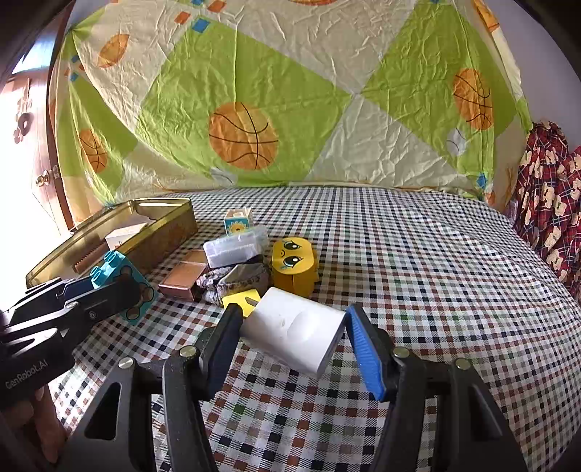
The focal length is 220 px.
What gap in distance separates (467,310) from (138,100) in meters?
0.73

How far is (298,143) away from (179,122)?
281 mm

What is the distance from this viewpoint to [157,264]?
257mm

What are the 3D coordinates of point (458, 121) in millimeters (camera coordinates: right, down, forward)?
(373, -292, 337)

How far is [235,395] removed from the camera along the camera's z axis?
121mm

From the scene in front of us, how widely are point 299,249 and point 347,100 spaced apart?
13.76 inches

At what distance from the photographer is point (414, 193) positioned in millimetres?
432

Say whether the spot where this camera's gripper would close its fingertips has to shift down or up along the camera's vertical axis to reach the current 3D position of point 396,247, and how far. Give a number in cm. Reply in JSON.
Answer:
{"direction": "up", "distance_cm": 4.0}

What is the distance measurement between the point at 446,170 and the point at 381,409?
509 millimetres

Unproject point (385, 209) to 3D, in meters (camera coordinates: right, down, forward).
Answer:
(0.163, -0.072, 0.367)

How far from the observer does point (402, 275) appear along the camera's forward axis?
21.8 cm

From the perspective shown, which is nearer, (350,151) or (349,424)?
(349,424)

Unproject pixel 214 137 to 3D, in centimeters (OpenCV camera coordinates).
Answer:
(-17.2, -24.7, 42.4)

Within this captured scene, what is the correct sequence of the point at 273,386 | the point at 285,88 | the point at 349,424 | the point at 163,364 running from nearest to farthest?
the point at 163,364, the point at 349,424, the point at 273,386, the point at 285,88

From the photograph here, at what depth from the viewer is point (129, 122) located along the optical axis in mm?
401

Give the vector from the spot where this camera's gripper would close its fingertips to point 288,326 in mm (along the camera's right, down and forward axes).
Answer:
(-3, 2, -22)

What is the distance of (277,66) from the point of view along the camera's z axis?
33.6 centimetres

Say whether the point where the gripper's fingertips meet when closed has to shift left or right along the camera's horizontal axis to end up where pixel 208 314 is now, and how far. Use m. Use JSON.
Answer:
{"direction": "left", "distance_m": 0.077}

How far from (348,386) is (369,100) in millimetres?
471

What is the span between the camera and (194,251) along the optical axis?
0.815 ft

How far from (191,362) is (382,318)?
0.15 metres

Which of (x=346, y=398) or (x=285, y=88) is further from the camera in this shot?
(x=285, y=88)

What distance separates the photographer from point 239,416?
107 mm

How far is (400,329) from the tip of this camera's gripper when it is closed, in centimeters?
9.6

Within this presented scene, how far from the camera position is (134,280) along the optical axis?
0.367 feet

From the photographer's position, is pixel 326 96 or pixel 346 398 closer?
pixel 346 398

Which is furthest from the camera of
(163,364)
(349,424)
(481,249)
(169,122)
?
(169,122)
